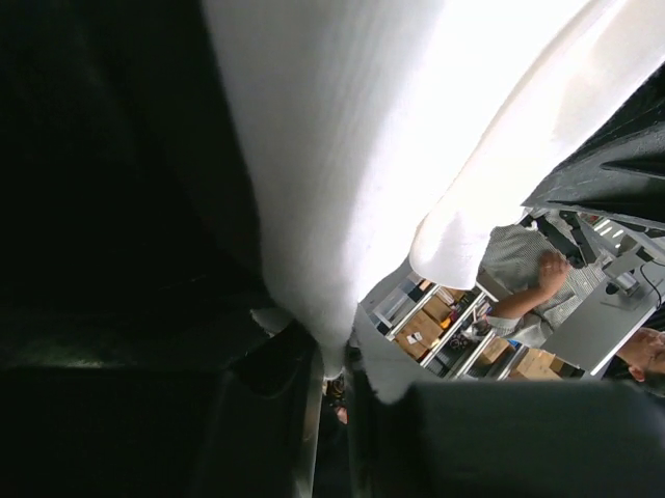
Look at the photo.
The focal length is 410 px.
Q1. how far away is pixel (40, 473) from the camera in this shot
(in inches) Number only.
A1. 1.1

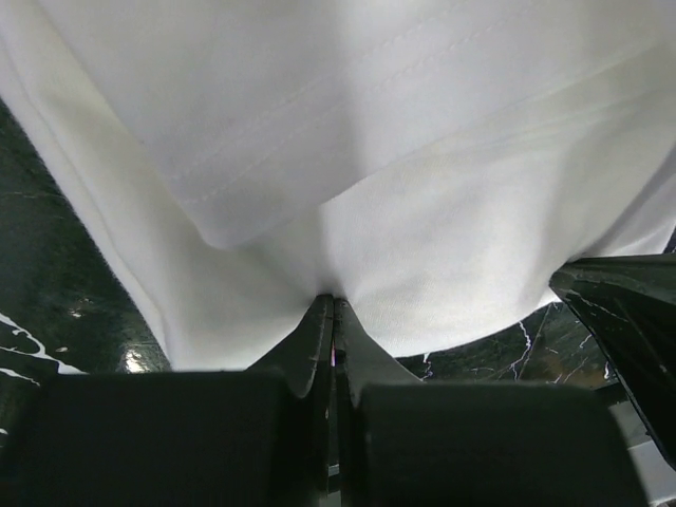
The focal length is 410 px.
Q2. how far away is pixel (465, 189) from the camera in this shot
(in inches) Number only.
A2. 5.0

